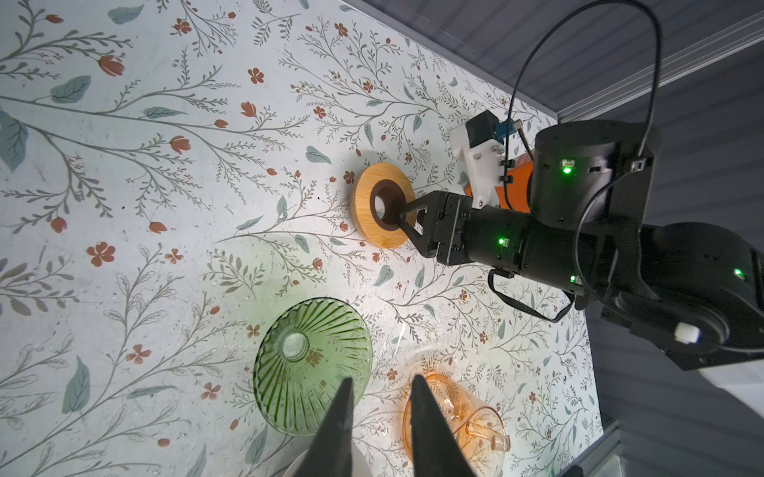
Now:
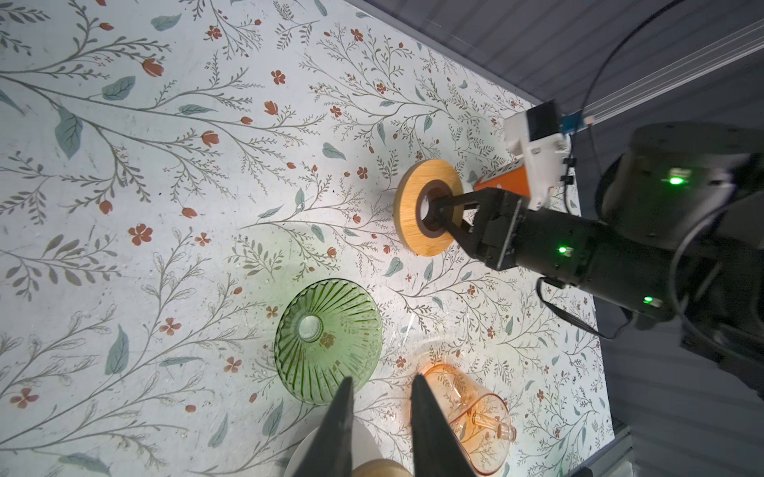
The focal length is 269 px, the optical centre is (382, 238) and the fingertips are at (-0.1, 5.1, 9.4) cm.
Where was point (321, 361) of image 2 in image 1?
[306, 381]
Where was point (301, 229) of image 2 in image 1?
[284, 240]
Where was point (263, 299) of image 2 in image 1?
[243, 318]
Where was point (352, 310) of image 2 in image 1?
[339, 328]
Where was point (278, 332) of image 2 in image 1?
[260, 353]
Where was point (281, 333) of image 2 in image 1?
[263, 353]
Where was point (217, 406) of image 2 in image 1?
[194, 437]
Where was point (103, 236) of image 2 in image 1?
[56, 258]
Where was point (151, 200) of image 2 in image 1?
[113, 215]
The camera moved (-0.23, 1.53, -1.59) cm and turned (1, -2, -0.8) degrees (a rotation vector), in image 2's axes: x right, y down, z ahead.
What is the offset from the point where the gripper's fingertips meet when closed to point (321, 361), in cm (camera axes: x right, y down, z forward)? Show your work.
Match in image 1: (306, 381)
Lens distortion: small
Corrected for the turn = (306, 381) rotated by (-1, 2, 0.8) degrees = (313, 385)
Shift in y = 385 - 361 = 24 px
Pixels from centre = 385 - 238 = 147 px
Depth = (focal length * move down - pixels from centre * move ahead) / shift = (269 * 1.53 - 147 * (-1.59)) / 24 = (411.57 - (-233.73)) / 24 = 645.3 / 24 = 26.9 cm
Right of the camera ≈ -6.1 cm
Down from the camera ≈ 11.5 cm
Offset = (right, down, depth) - fingertips = (-6.1, 11.5, 26.9) - (-0.1, 5.1, 9.4) = (-6.0, 6.4, 17.5) cm
Is that point where the fingertips would close? no
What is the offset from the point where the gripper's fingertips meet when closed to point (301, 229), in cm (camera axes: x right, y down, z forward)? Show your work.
Match in image 1: (284, 240)
Lens distortion: small
Corrected for the turn = (284, 240) rotated by (-1, 2, 0.8) degrees = (294, 243)
Shift in y = 243 - 229 = 14 px
Pixels from centre = 243 - 238 = 5 px
Depth = (focal length * move down - pixels from centre * move ahead) / shift = (269 * 1.53 - 5 * (-1.59)) / 14 = (411.57 - (-7.95)) / 14 = 419.52 / 14 = 30.0 cm
Right of the camera = (x - centre x) * depth / focal length = (301 - 382) * 30.0 / 269 = -9.0 cm
Down from the camera = (y - centre y) * depth / focal length = (229 - 238) * 30.0 / 269 = -1.0 cm
Offset = (right, down, depth) - fingertips = (-9.0, -1.0, 30.0) - (-0.1, 5.1, 9.4) = (-8.9, -6.1, 20.6) cm
Is that point where the fingertips would close? no
